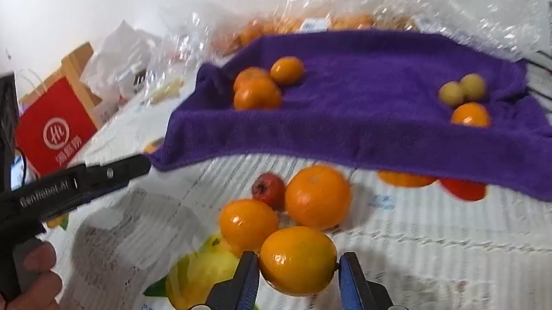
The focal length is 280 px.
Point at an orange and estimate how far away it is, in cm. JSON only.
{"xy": [297, 261], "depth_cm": 11.1}
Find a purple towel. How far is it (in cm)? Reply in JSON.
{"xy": [362, 116], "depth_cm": 17.8}
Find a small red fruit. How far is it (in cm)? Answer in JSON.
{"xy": [268, 189], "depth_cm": 17.8}
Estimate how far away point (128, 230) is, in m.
0.200
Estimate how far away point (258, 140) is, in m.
0.224
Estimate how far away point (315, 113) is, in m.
0.192
